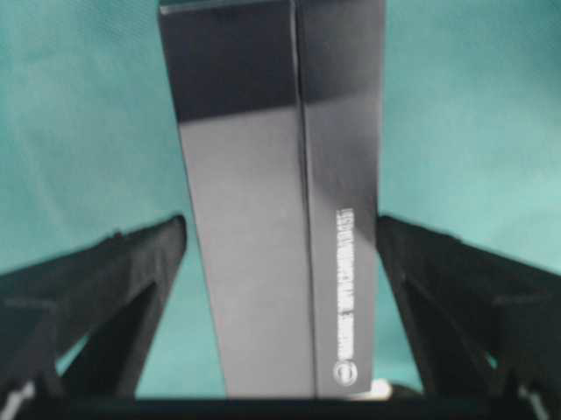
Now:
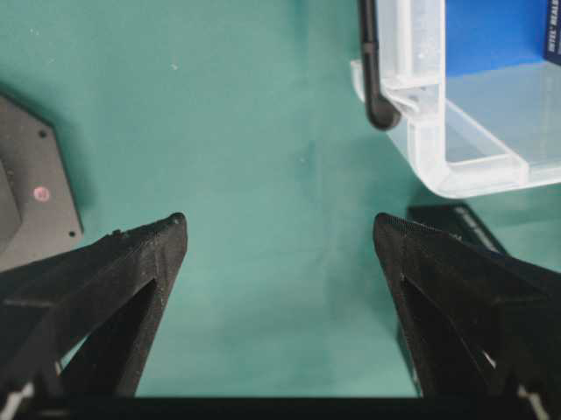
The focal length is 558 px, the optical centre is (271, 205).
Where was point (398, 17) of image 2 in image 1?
out of view
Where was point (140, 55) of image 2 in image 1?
out of view
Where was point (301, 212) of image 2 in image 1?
out of view
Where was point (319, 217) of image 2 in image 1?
out of view
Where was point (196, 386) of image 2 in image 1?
out of view
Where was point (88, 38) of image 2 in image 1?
out of view
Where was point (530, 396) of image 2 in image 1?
on the gripper
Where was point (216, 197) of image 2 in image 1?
out of view
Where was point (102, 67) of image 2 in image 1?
out of view
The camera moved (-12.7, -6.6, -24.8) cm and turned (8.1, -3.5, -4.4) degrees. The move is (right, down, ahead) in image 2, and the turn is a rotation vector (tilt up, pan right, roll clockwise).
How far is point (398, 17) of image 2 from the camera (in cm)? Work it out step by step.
In image 1: out of view, so can't triangulate
Estimated depth ≈ 23.1 cm
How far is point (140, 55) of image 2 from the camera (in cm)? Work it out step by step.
In image 1: out of view, so can't triangulate
Estimated depth ≈ 37.4 cm
